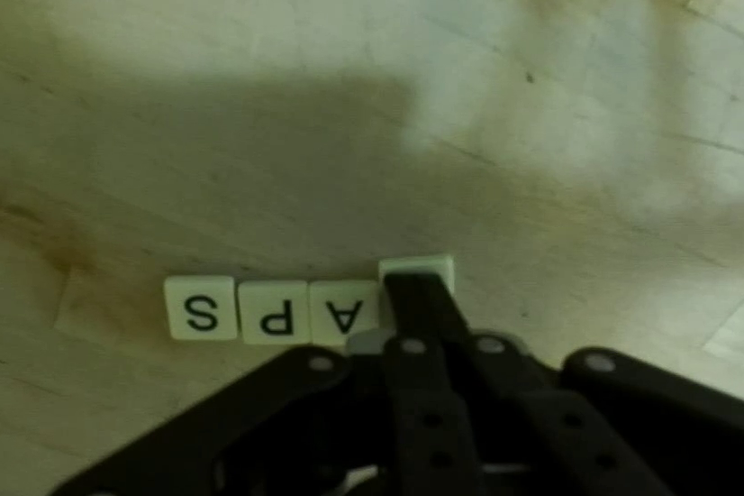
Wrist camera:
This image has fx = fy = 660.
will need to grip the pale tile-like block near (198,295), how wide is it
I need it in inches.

Approx. 0.7 in.

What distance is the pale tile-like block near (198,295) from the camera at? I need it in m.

Approx. 0.176 m.

